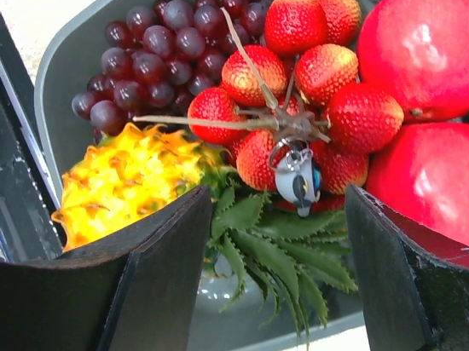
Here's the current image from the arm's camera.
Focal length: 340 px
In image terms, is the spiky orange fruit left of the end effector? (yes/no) yes
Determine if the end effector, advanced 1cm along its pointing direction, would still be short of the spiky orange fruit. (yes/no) yes
